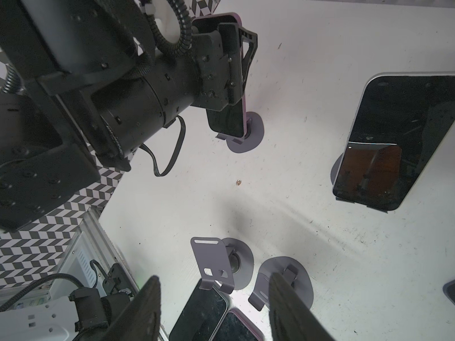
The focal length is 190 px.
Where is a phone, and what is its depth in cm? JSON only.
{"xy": [409, 109], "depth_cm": 17.3}
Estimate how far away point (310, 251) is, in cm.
29.7
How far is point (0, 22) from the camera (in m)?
0.090
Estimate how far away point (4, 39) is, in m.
0.093
